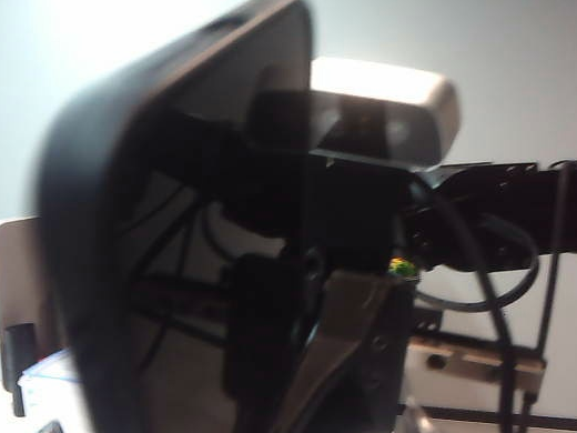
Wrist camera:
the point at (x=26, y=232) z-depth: 37.3 in.
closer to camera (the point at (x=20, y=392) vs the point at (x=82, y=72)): The point at (x=20, y=392).
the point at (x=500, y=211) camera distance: 10.7 in.
